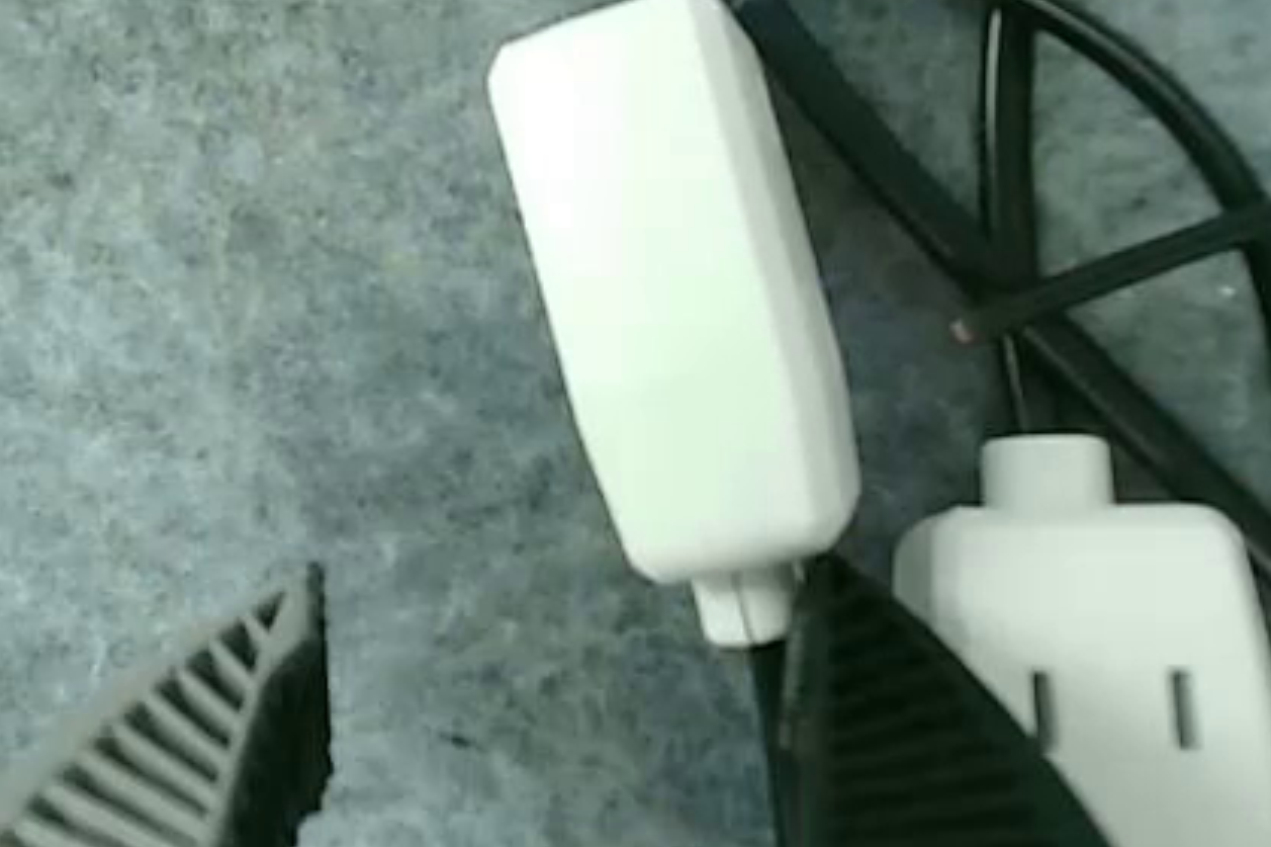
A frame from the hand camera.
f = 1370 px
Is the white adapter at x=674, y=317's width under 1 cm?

nope

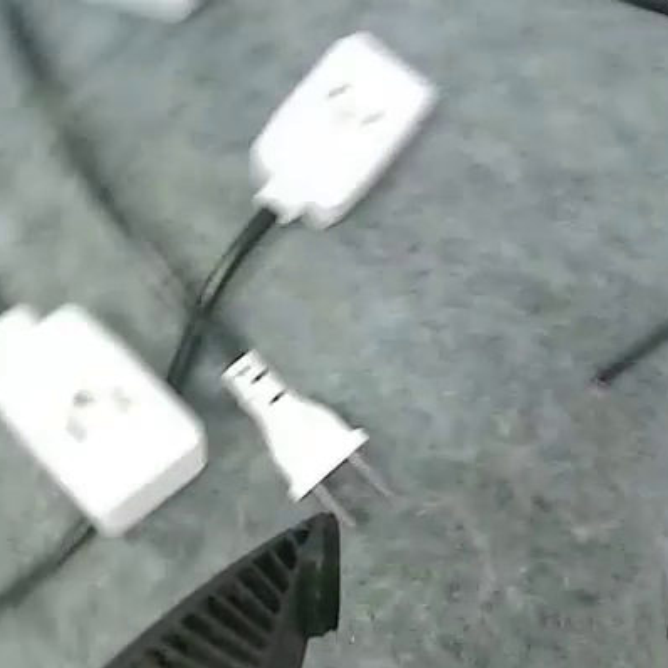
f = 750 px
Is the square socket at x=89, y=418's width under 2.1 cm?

nope

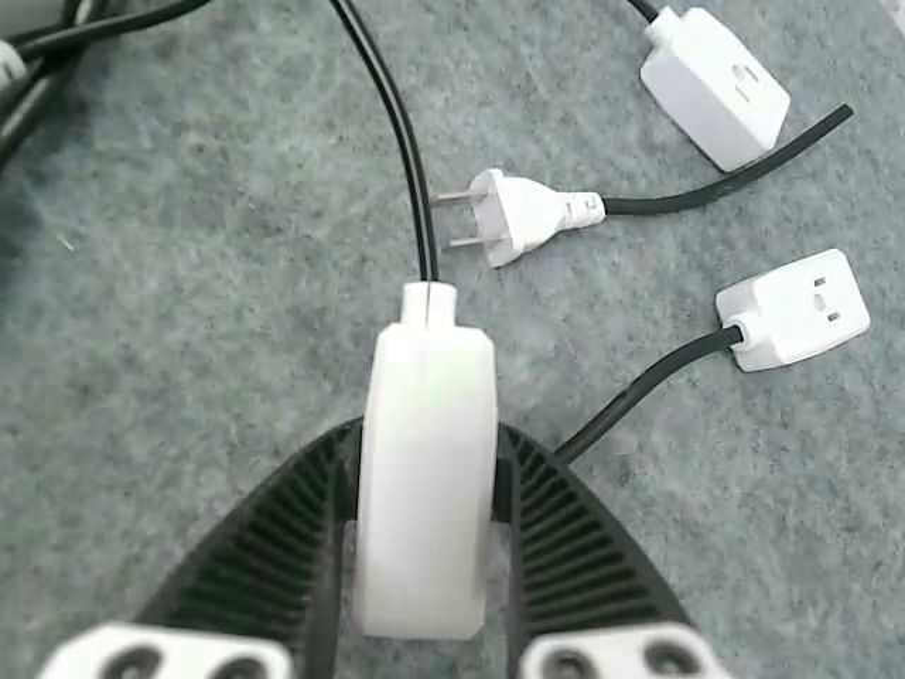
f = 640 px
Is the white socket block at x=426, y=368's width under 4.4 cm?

yep

